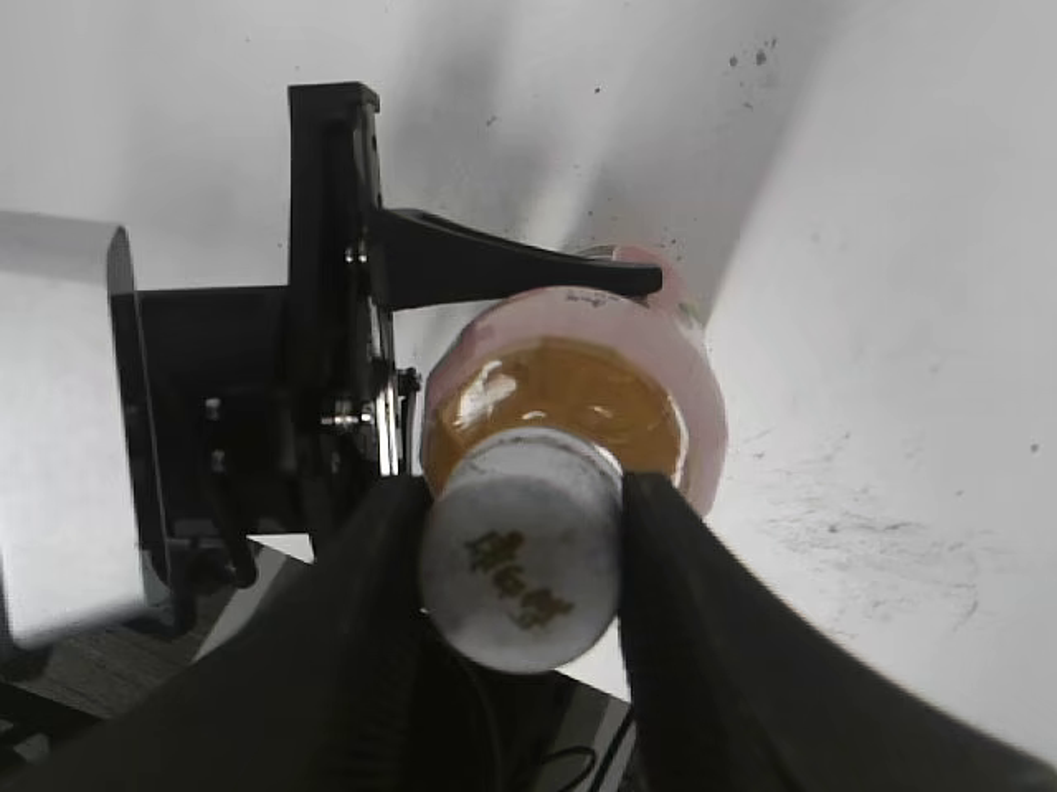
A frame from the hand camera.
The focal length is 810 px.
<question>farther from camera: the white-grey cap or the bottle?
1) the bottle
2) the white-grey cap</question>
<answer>1)</answer>
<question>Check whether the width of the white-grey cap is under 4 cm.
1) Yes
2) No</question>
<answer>1)</answer>
